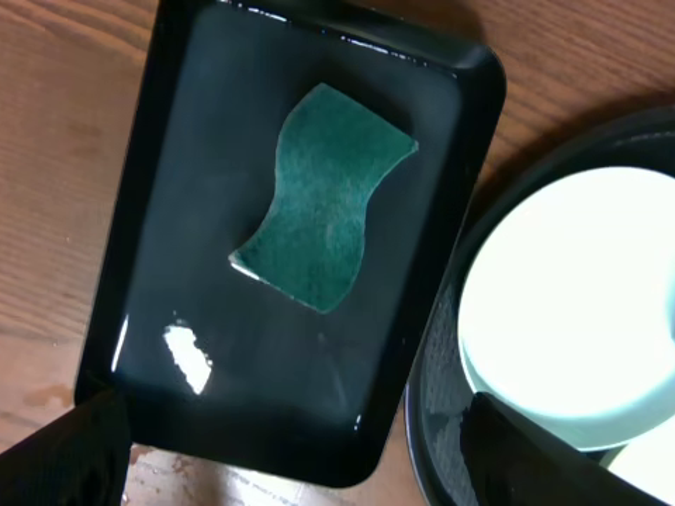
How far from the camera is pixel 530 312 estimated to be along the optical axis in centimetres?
31.7

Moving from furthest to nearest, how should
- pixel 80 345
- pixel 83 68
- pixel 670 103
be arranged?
pixel 670 103 > pixel 80 345 > pixel 83 68

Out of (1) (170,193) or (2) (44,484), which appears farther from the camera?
(1) (170,193)

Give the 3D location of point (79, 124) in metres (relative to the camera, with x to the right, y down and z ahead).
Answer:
(-0.154, -0.077, 0.259)

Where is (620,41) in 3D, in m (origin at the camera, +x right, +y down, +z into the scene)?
(0.175, -0.131, 0.297)

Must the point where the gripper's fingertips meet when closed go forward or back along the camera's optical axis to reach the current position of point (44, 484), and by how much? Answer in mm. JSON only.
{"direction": "back", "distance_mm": 32}

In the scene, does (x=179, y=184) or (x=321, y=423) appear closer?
(x=179, y=184)

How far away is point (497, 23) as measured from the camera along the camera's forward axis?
285 millimetres

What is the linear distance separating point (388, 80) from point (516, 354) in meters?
0.200

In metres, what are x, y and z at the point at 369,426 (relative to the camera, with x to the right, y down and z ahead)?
(0.021, 0.117, 0.309)

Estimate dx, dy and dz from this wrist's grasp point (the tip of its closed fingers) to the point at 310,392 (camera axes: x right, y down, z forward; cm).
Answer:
(-0.9, 6.0, 21.1)

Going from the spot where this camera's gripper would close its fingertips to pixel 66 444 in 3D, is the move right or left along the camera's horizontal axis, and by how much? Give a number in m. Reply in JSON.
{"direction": "left", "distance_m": 0.034}

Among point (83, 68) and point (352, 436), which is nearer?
point (83, 68)

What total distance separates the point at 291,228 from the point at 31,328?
0.594ft

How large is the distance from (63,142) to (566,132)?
1.024 feet

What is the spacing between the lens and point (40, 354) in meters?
0.279

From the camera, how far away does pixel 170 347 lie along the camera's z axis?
288 mm

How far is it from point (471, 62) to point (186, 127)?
0.167 m

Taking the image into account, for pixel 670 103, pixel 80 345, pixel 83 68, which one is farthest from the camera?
pixel 670 103

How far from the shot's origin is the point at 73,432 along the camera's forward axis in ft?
0.235

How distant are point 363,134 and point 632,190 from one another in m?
0.178

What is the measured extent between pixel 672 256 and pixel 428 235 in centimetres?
16.7

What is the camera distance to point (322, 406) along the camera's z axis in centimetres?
30.9

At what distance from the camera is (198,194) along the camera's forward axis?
0.275 meters

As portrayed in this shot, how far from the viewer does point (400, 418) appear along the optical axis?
31.9 cm

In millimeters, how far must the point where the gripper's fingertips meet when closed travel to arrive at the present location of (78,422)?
41

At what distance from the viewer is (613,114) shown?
12.00 inches
